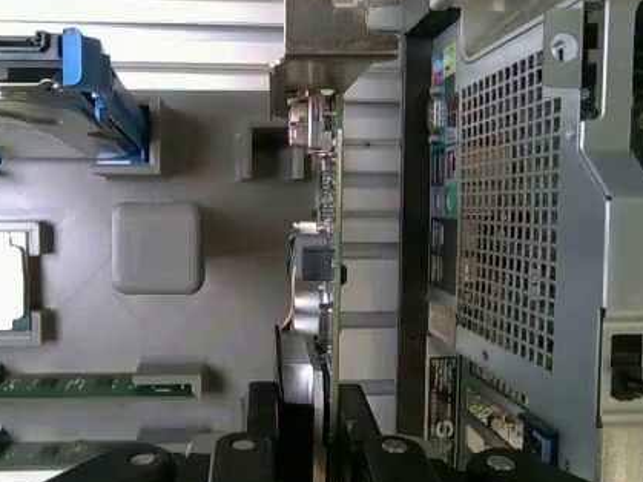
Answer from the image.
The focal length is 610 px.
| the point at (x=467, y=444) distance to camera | 33.1 centimeters |
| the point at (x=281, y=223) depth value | 33.4 centimeters |
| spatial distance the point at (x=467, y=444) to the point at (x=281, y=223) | 15.4 centimeters |
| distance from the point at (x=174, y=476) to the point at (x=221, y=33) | 27.9 centimeters |
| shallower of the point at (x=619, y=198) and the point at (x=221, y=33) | the point at (x=619, y=198) |
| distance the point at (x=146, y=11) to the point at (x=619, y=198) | 25.6 centimeters |
